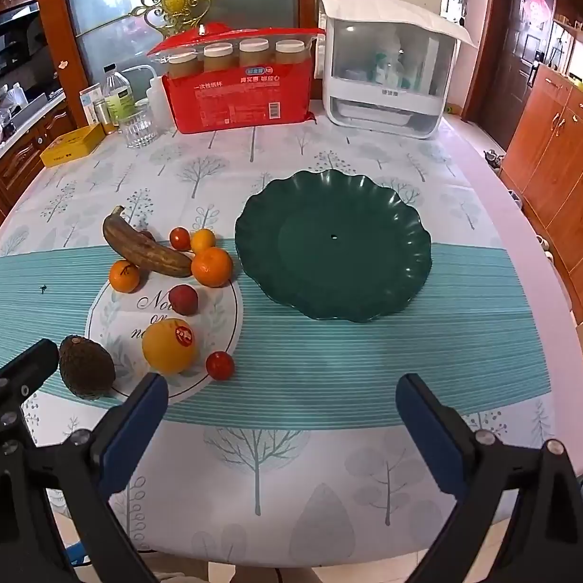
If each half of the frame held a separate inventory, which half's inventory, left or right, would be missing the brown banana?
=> right
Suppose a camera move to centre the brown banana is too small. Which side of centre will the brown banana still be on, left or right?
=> left
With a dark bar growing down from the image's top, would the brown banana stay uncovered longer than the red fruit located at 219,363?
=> no
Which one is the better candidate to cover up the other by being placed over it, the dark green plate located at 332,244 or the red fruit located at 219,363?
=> the dark green plate
